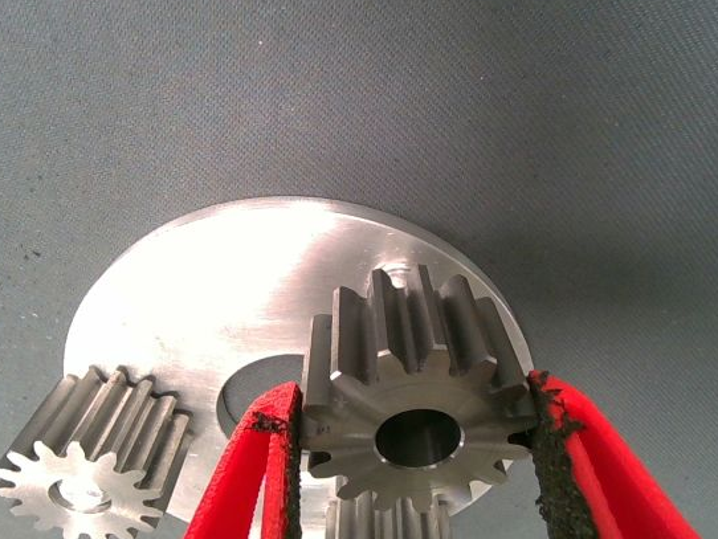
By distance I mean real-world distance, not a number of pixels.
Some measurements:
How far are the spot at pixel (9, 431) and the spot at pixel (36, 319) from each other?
2.0 inches

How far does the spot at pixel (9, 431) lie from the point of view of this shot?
6.5 inches

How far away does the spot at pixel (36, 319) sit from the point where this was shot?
5.5 inches

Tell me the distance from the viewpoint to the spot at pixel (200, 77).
4.3 inches

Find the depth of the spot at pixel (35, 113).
4.4 inches

